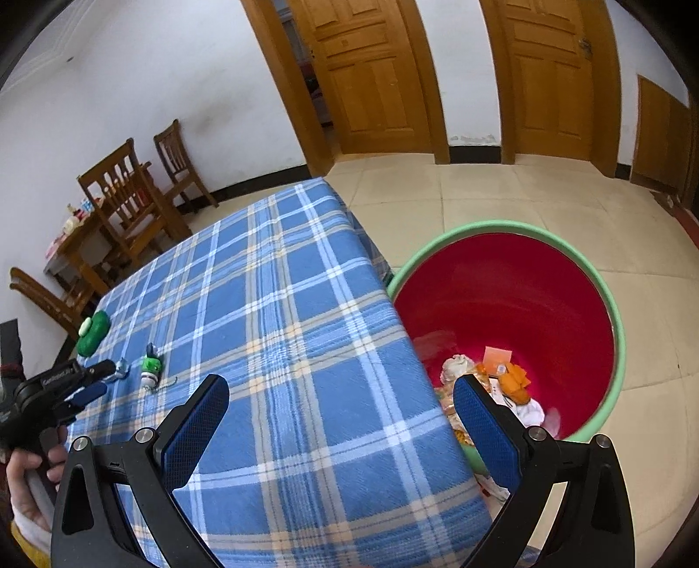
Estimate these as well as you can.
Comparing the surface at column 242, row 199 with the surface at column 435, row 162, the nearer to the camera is the surface at column 435, row 162.
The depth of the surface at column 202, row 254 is 14.3 inches.
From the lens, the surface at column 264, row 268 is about 11.1 inches away.
